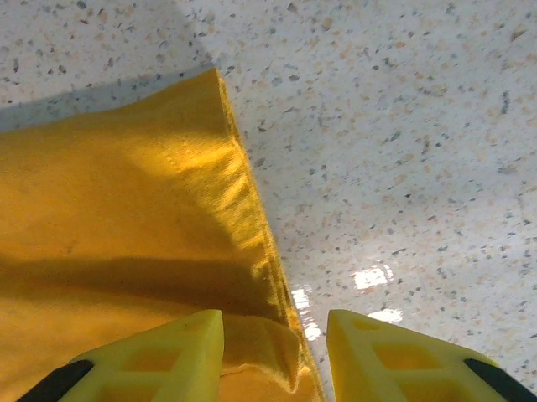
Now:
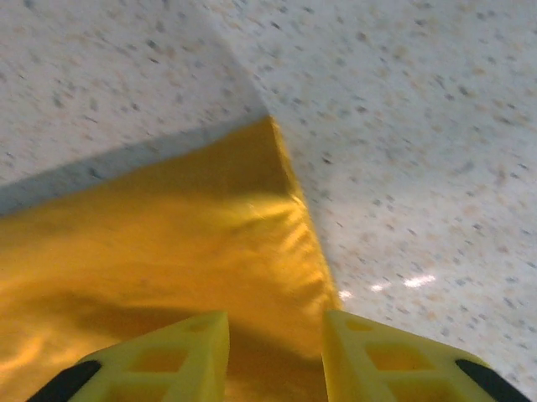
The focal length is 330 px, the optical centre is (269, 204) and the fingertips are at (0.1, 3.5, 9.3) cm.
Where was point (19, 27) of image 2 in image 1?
out of view
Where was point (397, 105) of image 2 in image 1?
[327, 74]
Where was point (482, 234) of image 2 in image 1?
[413, 203]
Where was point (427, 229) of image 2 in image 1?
[361, 198]
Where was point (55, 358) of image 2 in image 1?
out of view
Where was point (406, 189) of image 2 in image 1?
[339, 158]
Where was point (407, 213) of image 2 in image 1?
[341, 182]
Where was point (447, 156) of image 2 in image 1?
[376, 125]
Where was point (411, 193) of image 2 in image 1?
[344, 163]
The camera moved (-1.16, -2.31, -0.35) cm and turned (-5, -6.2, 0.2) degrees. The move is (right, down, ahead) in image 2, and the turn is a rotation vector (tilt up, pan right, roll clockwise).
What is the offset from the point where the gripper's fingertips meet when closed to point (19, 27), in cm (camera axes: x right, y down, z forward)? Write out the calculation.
Same point in image 1: out of view, so can't triangulate
Depth ≈ 12.8 cm
Right of the camera ≈ -9.8 cm
Down from the camera ≈ -7.0 cm
Offset = (right, down, depth) - fingertips = (-9.8, -7.0, 12.8) - (0.1, 3.5, 9.3) = (-9.9, -10.5, 3.5) cm
Between the fingers? no
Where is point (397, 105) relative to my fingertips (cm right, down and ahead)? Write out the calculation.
Same point in image 1: (327, 74)
Lens distortion: small
Corrected for the turn = (327, 74) rotated by (5, 6.2, -0.2) degrees = (367, 35)
Parallax in y = 35 - 105 = -70 px
Pixels from centre = 35 - 204 = -169 px
Depth = (focal length * move down - pixels from centre * move ahead) / parallax = (330 * (-2.31) - (-169) * (-0.35)) / (-70) = (-762.3 - 59.15) / (-70) = -821.45 / (-70) = 11.7 cm
Right of the camera = (x - centre x) * depth / focal length = (397 - 269) * 11.7 / 330 = 4.5 cm
Down from the camera = (y - centre y) * depth / focal length = (105 - 204) * 11.7 / 330 = -3.5 cm
Offset = (right, down, depth) - fingertips = (4.5, -3.5, 11.7) - (0.1, 3.5, 9.3) = (4.4, -7.0, 2.4) cm
Between the fingers? no
